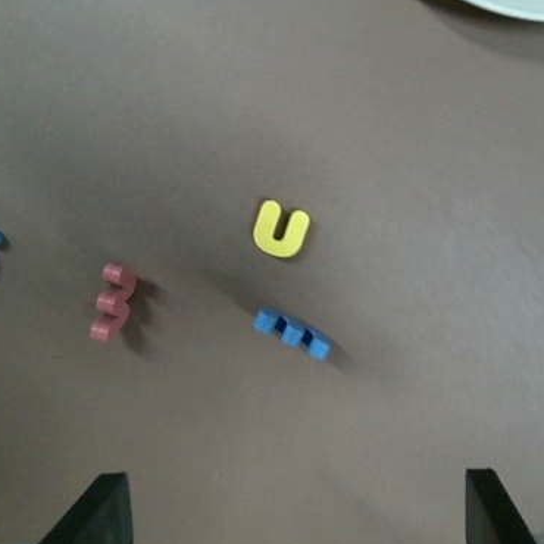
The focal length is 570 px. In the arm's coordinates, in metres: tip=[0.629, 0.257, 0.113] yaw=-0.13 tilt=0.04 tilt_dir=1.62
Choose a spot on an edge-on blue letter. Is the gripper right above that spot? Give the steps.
Edge-on blue letter: at (294, 334)
Where the gripper would land: (314, 374)
Offset right in the image: about -0.008 m
Offset up in the image: about 0.024 m
Image right, in the arm's axes = (cos(yaw), sin(yaw)) = (cos(-0.13), sin(-0.13)) = (0.992, -0.130)
Image up, in the arm's axes = (-sin(yaw), cos(yaw)) = (0.130, 0.992)
Move = offset right * image right + offset up * image up = -0.008 * (0.992, -0.130) + 0.024 * (0.130, 0.992) = (-0.005, 0.025) m
Target = tip + move = (0.629, 0.257) + (-0.005, 0.025) = (0.624, 0.282) m
Distance to move = sqrt((-0.005)^2 + 0.025^2) = 0.025 m
Lined up (within 0.02 m)? 0.025 >= 0.02, so no
